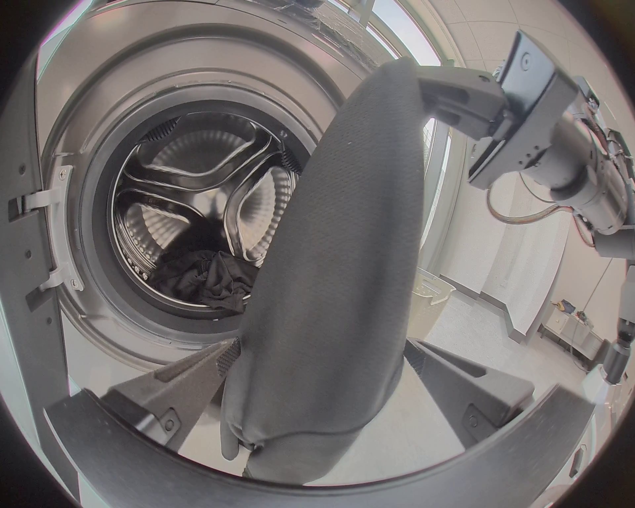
> Find the distance between the surface at (468, 275) and the camera. Report lengths in m.
~1.632 m
> Tell me the distance between the surface at (175, 327) and the surface at (468, 275). Report lengths in m.
~2.485 m
> I want to know how far the surface at (197, 311) is from the camera. Report lengths in m.
~0.241 m
> I'm trying to figure out how much farther back the surface at (203, 310) is than the surface at (175, 327). Any idea in m?
~0.066 m
> Please estimate how far the surface at (455, 303) lies from the surface at (203, 310). Report lengths in m.
~1.969 m
> depth of the surface at (222, 235)
Report lengths in m.
~0.423 m
> Give me the range from the camera to the surface at (455, 303). Report lengths in m.
~1.378 m
